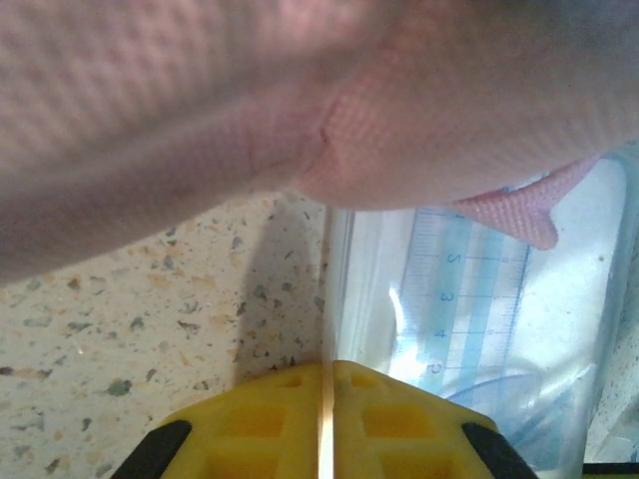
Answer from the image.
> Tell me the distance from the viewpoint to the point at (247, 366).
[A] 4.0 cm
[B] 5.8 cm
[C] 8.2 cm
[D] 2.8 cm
[C]
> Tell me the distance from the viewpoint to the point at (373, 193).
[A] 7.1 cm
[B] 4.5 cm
[A]
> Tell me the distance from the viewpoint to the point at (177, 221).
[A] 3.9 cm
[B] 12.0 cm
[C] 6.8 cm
[C]
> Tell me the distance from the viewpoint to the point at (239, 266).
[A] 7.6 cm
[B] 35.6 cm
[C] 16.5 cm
[A]
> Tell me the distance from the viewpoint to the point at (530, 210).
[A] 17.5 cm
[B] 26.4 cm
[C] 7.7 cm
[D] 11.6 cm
[D]
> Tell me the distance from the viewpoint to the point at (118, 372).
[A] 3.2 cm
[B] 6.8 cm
[B]
